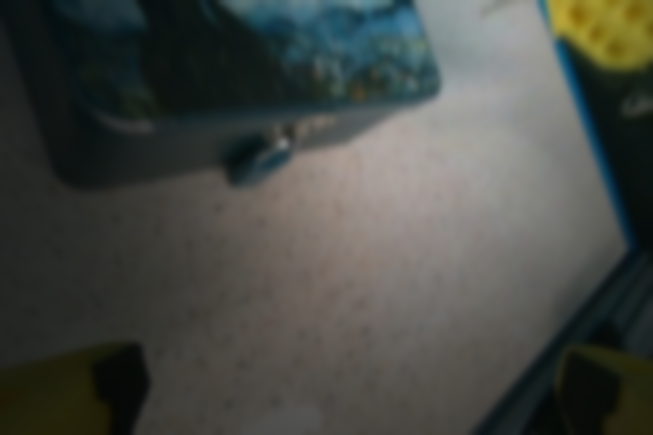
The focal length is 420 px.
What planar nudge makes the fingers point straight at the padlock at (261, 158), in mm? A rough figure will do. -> left 41 and up 8
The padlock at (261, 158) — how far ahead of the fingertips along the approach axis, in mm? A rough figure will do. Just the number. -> 115
